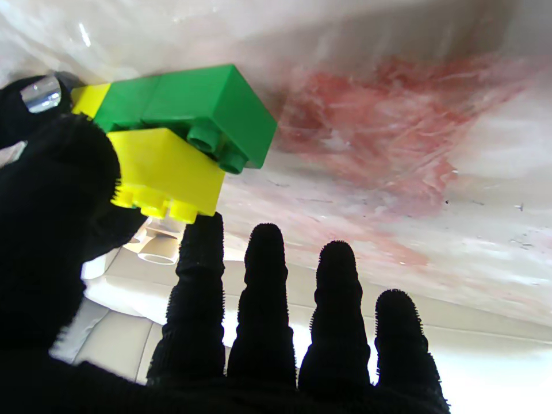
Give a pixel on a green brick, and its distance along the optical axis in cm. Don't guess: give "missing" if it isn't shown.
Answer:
[199, 109], 10 centimeters
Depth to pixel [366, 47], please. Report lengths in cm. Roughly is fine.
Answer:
8 centimeters
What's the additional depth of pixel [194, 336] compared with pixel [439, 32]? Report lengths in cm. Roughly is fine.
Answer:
4 centimeters
